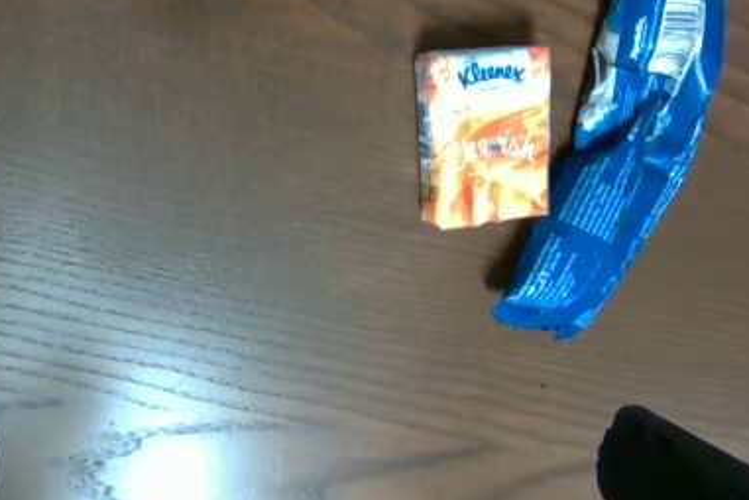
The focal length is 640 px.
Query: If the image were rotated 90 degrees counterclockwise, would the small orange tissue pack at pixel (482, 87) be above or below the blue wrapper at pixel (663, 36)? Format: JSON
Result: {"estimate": "below"}
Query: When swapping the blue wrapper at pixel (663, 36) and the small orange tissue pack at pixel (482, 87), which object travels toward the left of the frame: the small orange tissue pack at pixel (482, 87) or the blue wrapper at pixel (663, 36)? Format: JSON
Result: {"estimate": "the blue wrapper"}
